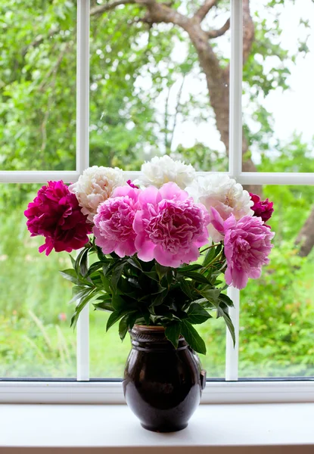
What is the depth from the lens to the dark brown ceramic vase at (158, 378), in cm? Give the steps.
Opposite edges: (159, 326), (159, 432)
Real size parallel to the image plane ≈ 24.7 cm
Size in the image = 432 - 326 = 106 px
Focal length ≈ 530 px
Distance from the camera = focal length × real size / size in the image = 530 × 24.7 / 106 = 123.5 cm
